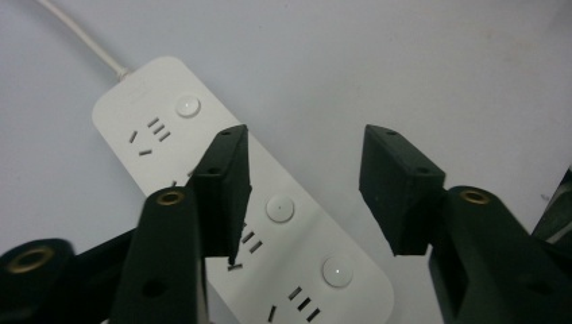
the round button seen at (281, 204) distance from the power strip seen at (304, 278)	0.04 meters.
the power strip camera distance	0.14 meters.
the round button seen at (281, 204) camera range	0.15 meters.
